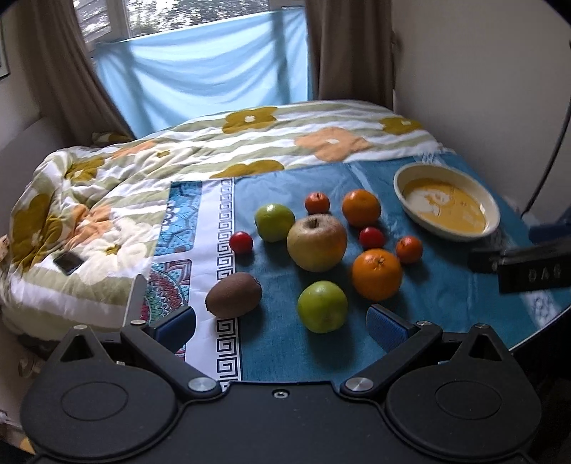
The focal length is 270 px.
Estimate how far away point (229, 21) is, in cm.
111.7
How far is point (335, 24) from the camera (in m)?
1.061
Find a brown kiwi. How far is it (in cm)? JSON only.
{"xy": [234, 294], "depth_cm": 28.6}
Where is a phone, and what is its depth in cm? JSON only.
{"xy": [69, 263], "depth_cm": 65.1}
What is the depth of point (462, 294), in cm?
28.2
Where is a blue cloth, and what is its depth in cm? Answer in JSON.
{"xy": [314, 357], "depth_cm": 25.9}
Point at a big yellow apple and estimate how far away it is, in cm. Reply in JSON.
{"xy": [317, 243], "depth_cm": 29.9}
